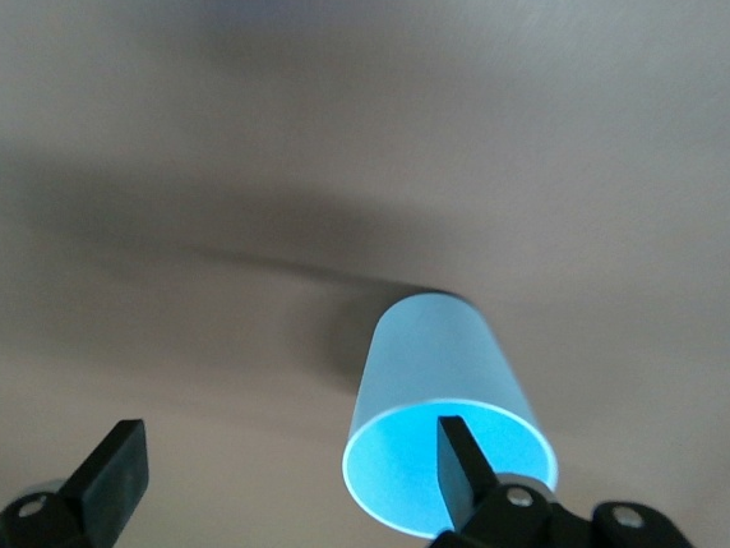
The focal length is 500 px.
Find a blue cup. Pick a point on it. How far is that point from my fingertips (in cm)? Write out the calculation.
Where the fingertips would meet: at (293, 423), depth: about 16.4 cm
Blue cup: at (438, 363), depth: about 18.5 cm
Ahead = object depth - fingertip depth = 18.5 - 16.4 = 2.1 cm
Right of the fingertips: about 5.3 cm
Down from the fingertips: about -1.5 cm
Distance = sqrt(ahead^2 + right^2 + down^2) = sqrt(2.1^2 + 5.3^2 + (-1.5)^2) = 5.9 cm
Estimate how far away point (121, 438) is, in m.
0.134
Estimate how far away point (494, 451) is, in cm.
21.2
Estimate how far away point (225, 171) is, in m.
0.225
